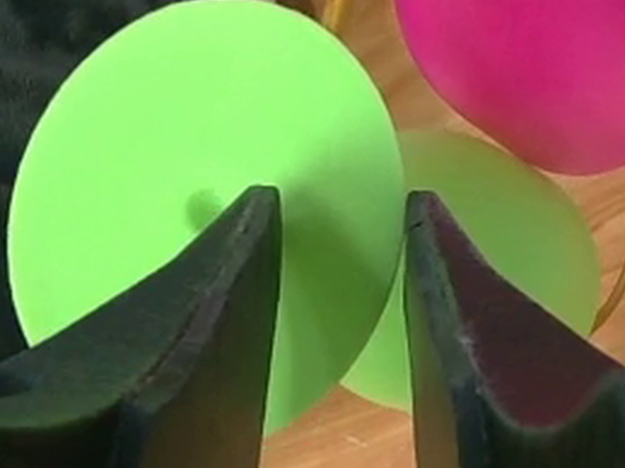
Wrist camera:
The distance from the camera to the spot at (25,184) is 7 inches.
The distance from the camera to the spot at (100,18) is 18 inches.
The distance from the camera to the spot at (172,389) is 3 inches.
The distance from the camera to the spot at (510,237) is 9 inches.
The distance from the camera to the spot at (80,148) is 6 inches.
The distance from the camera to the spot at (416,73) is 21 inches.
